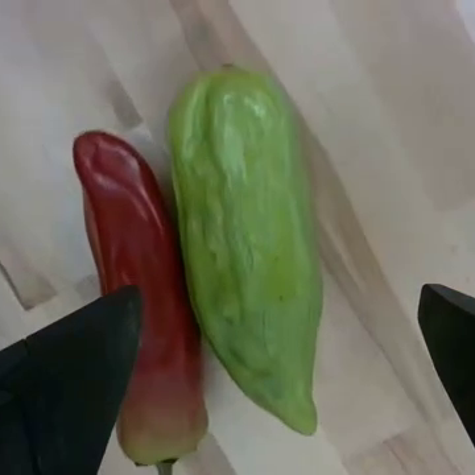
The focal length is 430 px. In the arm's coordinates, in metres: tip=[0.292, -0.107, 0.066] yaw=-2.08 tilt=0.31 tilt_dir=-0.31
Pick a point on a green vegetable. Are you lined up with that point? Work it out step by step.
Green vegetable: at (247, 251)
Spot straight below the gripper: (288, 286)
Error right in the picture ≈ -0.014 m
Error up in the picture ≈ 0.012 m
Picture right, in the arm's axes = (cos(yaw), sin(yaw)) = (cos(-2.08), sin(-2.08)) = (-0.487, -0.873)
Picture up, in the arm's axes = (-sin(yaw), cos(yaw)) = (0.873, -0.487)
Move = error right × picture right + error up × picture up = -0.014 × (-0.487, -0.873) + 0.012 × (0.873, -0.487) = (0.017, 0.006) m
New position = tip + move = (0.292, -0.107) + (0.017, 0.006) = (0.309, -0.101) m
Length of the move = √(0.017² + 0.006²) = 0.018 m
Lined up (within 0.02 m)? 0.018 < 0.02, so yes
